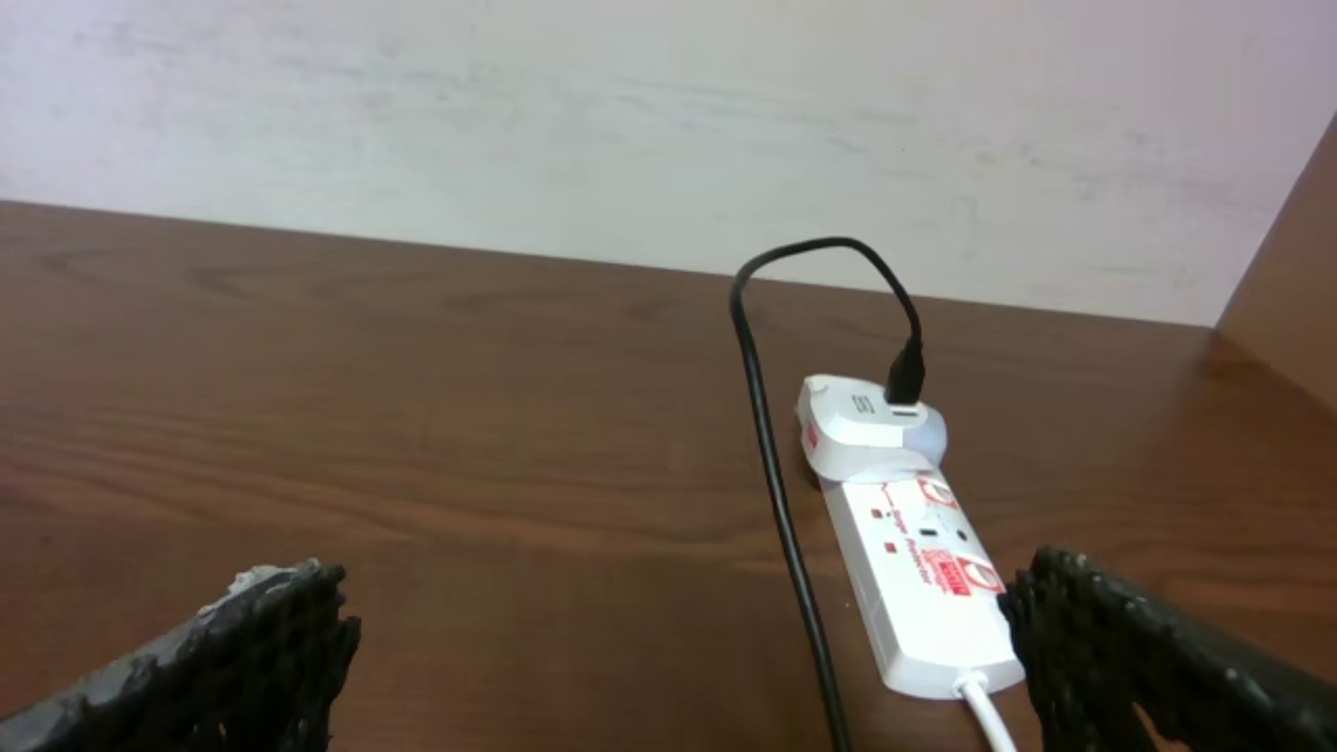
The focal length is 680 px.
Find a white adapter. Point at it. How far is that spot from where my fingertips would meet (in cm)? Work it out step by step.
Where the fingertips would meet: pixel (660, 621), depth ≈ 9.5 cm
White adapter: pixel (926, 577), depth ≈ 29.9 cm
Forward = object depth − fingertip depth = 29.9 − 9.5 = 20.4 cm
Right of the fingertips ≈ 11.7 cm
Down from the fingertips ≈ 5.6 cm
Straight-line distance = √(forward² + right² + down²) = √(20.4² + 11.7² + 5.6²) = 24.2 cm
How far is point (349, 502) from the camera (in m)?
0.33
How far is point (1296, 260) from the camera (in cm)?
61.2
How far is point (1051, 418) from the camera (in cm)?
48.8
